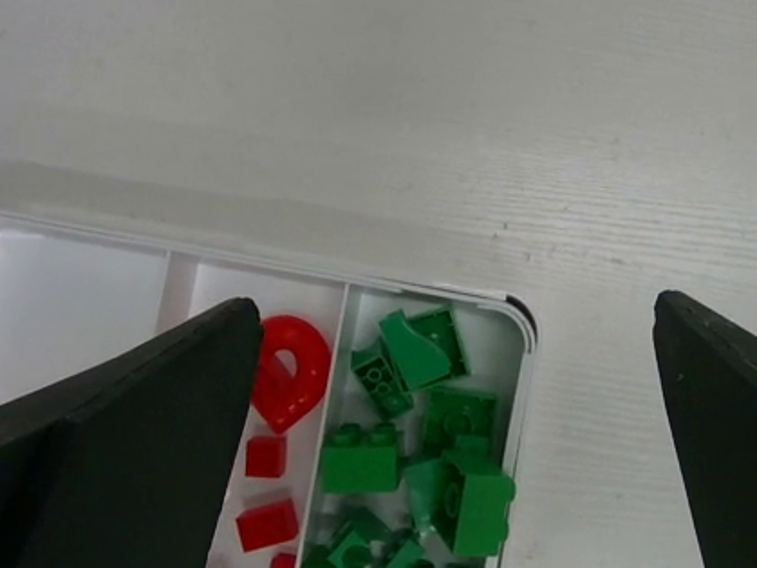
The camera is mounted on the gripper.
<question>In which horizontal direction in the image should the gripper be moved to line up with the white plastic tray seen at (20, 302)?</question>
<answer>Left.</answer>
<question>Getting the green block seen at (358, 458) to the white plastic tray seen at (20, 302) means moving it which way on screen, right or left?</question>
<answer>Left.</answer>
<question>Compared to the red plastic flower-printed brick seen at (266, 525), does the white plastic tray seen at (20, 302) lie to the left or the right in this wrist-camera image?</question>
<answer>Left.</answer>
